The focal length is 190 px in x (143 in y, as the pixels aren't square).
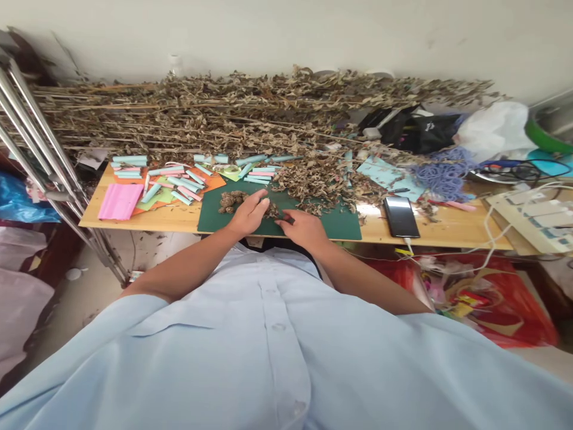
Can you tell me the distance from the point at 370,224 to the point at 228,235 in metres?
0.414

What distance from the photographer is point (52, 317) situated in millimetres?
740

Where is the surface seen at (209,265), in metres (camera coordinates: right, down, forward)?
(-0.159, 0.138, 0.363)

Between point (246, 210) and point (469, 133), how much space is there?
2.318 ft

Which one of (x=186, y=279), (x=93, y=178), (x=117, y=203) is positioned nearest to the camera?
(x=186, y=279)

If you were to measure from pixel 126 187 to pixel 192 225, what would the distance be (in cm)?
24.5

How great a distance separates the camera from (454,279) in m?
1.008

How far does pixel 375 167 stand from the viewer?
63.8cm

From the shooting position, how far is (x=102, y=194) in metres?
0.434

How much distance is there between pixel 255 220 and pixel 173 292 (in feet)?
0.821

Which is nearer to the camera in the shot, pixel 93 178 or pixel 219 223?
pixel 219 223

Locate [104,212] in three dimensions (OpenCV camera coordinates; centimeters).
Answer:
(-48.9, -1.2, 40.9)

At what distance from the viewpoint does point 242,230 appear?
42.1 cm

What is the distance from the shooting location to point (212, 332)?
0.174 metres

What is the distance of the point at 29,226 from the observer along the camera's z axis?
1.944 feet

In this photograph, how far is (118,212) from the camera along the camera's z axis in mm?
412

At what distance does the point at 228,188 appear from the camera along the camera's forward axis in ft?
1.805

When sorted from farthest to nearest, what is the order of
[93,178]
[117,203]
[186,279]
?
1. [93,178]
2. [117,203]
3. [186,279]

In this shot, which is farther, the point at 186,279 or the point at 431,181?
the point at 431,181

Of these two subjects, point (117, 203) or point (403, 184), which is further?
point (403, 184)

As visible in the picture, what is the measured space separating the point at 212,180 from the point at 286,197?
23.0cm

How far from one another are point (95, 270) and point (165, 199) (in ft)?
3.452

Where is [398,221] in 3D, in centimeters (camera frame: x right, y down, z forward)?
(29.4, 2.6, 62.6)
